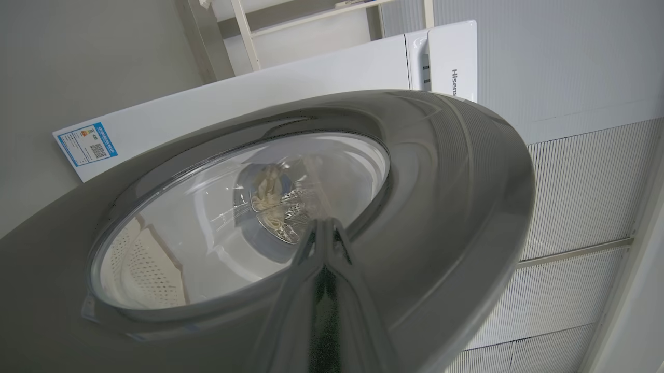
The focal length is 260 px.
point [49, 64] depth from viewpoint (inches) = 19
